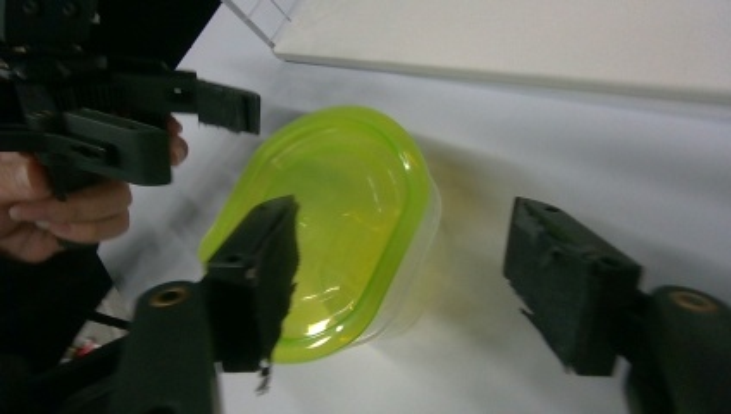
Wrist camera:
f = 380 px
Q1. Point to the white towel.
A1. Can't see any white towel

Q2. Estimate the distance from the camera to the surface at (407, 163). (Unit: inches) Don't use digits.
A2. Five inches

